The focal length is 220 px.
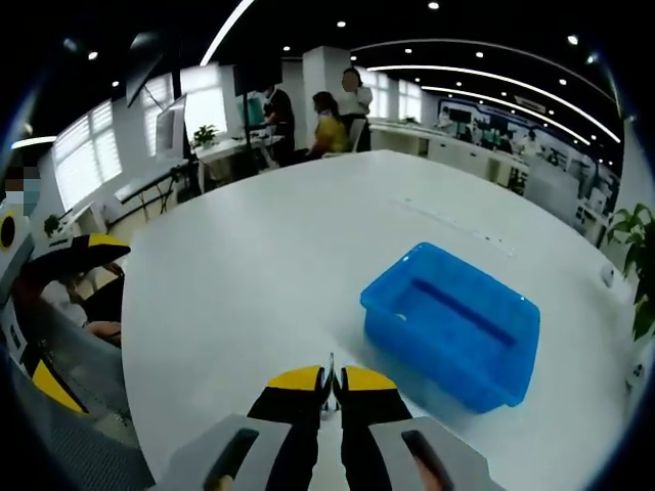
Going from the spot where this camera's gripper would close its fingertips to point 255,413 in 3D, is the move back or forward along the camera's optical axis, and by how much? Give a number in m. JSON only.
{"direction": "back", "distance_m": 0.068}

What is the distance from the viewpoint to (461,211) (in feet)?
1.416

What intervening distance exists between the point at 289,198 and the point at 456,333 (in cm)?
43.3

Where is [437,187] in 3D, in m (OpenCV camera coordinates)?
(0.314, -0.214, 0.553)

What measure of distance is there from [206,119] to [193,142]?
1.388 meters

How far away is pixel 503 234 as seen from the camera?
13.97 inches

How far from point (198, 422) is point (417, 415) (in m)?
0.192

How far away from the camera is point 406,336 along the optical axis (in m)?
0.154

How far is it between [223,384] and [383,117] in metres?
6.325

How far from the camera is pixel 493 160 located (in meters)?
1.808

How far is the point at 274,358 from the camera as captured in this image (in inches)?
7.34

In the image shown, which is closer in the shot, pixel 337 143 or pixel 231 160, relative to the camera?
pixel 337 143

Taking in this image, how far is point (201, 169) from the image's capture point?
5.105ft

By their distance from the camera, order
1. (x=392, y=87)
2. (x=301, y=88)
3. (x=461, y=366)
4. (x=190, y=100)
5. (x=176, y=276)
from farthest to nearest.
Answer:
(x=392, y=87) > (x=301, y=88) > (x=190, y=100) > (x=176, y=276) > (x=461, y=366)

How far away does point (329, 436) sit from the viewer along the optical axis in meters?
0.129

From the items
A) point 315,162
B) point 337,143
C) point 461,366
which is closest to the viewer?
point 461,366

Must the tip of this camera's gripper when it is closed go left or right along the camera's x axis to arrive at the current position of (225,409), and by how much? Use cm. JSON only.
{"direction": "left", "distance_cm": 9.6}

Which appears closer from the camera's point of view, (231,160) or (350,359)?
(350,359)

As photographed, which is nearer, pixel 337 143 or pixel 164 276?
pixel 164 276

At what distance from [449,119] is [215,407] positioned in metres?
5.645

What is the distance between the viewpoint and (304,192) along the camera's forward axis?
508 mm

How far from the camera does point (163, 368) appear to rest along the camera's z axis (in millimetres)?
161

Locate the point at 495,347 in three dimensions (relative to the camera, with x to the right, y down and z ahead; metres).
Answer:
(0.181, 0.094, 0.171)

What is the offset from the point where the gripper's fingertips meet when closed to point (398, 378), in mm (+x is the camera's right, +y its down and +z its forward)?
(57, 44, 41)

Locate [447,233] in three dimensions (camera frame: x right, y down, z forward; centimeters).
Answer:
(21.5, -5.0, 35.4)

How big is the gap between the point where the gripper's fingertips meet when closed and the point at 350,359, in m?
0.069

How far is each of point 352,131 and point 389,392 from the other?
2.172 meters
